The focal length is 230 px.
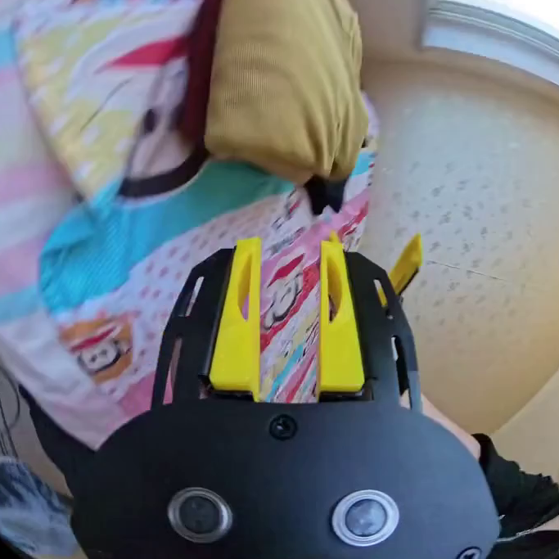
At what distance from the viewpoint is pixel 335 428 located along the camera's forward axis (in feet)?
0.165

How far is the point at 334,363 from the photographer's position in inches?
2.78

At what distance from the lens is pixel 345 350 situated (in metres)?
0.073

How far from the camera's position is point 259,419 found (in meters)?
0.053

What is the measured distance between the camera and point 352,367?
2.72 inches

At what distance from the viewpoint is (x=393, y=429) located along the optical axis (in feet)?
0.158

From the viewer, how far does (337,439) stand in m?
0.048

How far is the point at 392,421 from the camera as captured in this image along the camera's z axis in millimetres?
49
